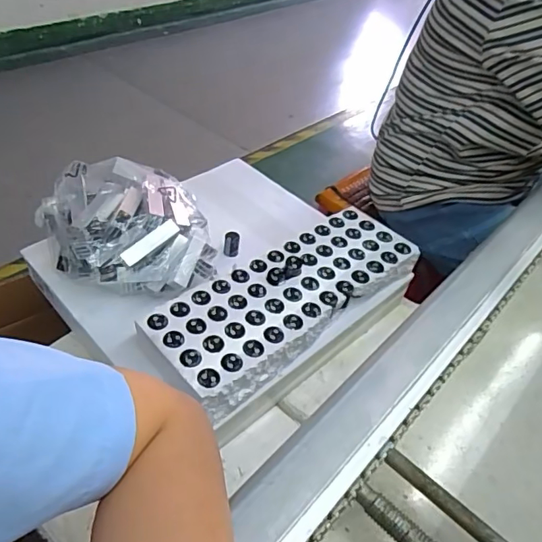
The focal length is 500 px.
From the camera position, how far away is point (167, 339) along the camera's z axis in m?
0.55

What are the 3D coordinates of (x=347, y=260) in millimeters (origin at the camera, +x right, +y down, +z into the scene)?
(104, -16, 706)

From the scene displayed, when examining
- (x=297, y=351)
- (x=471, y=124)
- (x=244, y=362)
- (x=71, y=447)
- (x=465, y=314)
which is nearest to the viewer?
(x=71, y=447)

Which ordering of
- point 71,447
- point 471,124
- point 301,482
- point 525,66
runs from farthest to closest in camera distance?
point 471,124, point 525,66, point 301,482, point 71,447

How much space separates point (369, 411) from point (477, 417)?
20.8cm

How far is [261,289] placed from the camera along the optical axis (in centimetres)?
63.1

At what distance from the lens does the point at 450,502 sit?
42.4 centimetres

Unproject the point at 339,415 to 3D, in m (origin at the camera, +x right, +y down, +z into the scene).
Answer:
(0.048, 0.103, 0.369)

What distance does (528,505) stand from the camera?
47.4 cm

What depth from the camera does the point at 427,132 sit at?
2.961 ft

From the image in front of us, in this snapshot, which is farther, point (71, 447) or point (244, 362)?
point (244, 362)

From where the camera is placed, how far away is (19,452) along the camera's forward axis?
0.679 ft

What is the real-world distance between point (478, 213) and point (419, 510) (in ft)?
1.98

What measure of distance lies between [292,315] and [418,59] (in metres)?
0.56

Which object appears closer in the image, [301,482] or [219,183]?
[301,482]

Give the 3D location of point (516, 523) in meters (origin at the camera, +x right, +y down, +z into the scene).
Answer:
(0.208, 0.215, 0.459)

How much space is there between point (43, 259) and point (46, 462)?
0.53 m

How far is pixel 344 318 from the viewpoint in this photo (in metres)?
0.68

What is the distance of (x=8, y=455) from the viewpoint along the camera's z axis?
0.20 m

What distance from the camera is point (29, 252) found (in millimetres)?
706

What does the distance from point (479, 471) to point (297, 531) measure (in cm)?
25.2

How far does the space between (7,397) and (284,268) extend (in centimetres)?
47.6

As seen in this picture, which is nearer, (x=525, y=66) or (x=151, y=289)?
(x=151, y=289)
